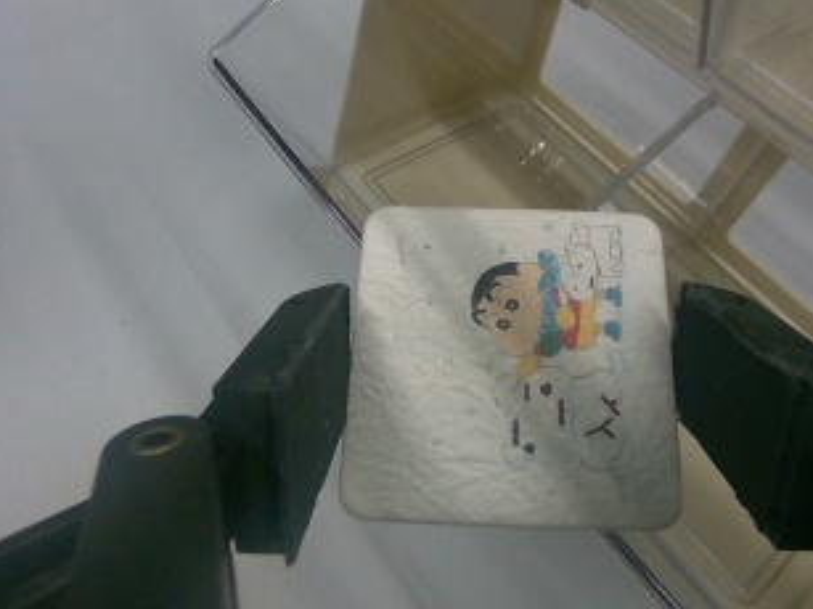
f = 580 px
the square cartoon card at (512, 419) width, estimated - 1.9 inches
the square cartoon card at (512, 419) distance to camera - 3.3 inches
